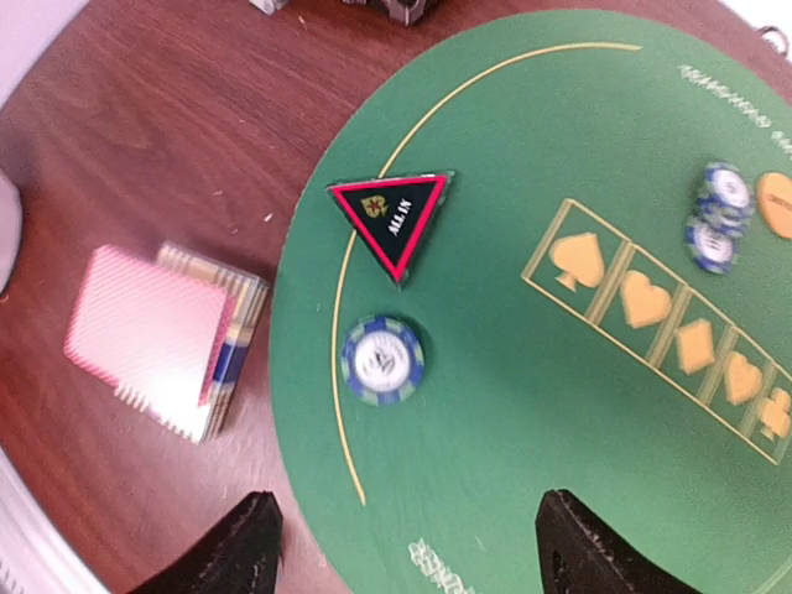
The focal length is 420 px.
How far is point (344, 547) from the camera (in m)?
0.196
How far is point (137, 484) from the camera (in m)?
0.207
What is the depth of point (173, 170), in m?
0.235
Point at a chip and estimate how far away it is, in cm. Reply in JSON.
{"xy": [384, 353], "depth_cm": 20.0}
